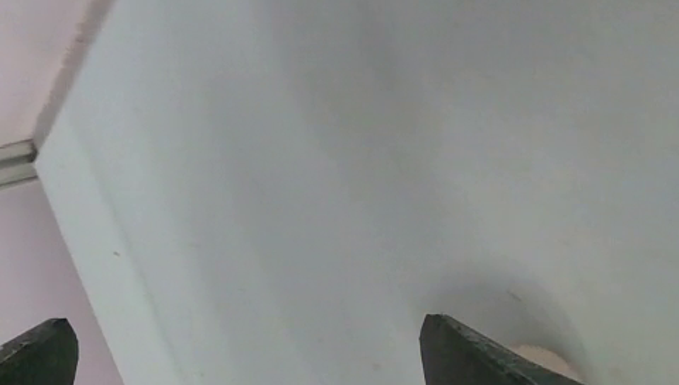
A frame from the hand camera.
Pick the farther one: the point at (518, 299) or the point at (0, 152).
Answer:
the point at (0, 152)
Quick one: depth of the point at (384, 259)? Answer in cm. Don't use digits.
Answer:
twenty-three centimetres
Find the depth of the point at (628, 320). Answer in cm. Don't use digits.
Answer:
seventeen centimetres
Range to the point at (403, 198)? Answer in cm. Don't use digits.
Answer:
twenty-two centimetres
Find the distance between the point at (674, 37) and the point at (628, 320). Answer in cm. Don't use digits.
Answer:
seven centimetres
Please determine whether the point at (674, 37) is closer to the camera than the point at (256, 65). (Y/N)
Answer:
Y
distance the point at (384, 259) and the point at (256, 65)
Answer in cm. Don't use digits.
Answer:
ten centimetres
